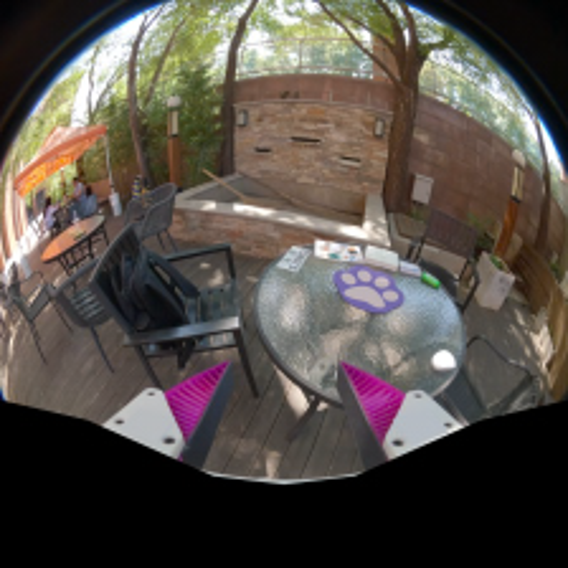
[request] What's the distance to the round table at pixel (318, 325) from the camera position?
[reply] Maybe 0.63 meters.
[request] Report the depth value at the brick wall at pixel (318, 140).
[reply] About 2.85 meters from the camera.
[request] Estimate the true distance between point (315, 161) and the round table at pixel (318, 325).
[reply] Estimated: 3.26 meters.
[request] From point (338, 313), how far is the brick wall at pixel (318, 140)?
[reply] Around 3.17 meters, point to point.
